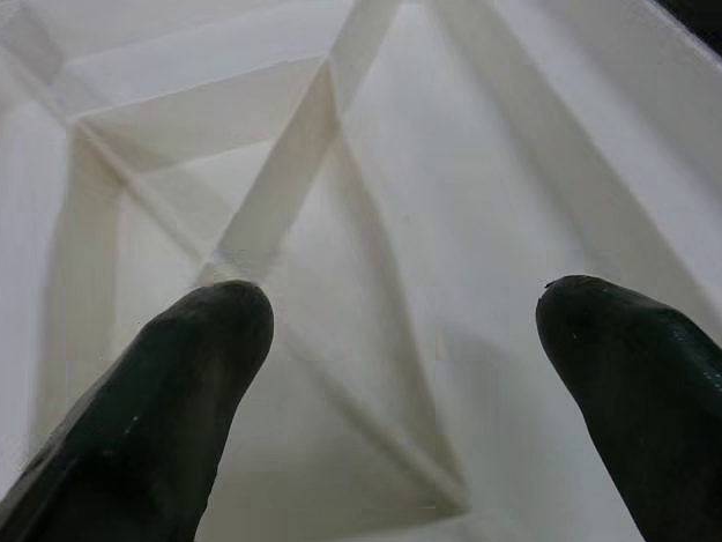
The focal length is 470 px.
- What is the depth separation between the spot at pixel (255,329) and the spot at pixel (657,170), the farther of the two (mm)? Tell me briefly.
- That's about 38 mm.
- How far does the camera sit from the spot at pixel (583,380) (mm)? Tell me briefly.
- Depth: 87 mm.
- Is the spot at pixel (474,9) nearer the camera than the spot at pixel (166,339), or is it the reverse? Tell me briefly.
- It looks like the spot at pixel (166,339) is nearer.
- Work out whether the spot at pixel (560,38) or the spot at pixel (173,336) is the more distant one. Tell me briefly.
- It's the spot at pixel (560,38).
- How far from the spot at pixel (474,9) is the spot at pixel (166,339) (mm)? Tell me briefly.
- approx 190 mm
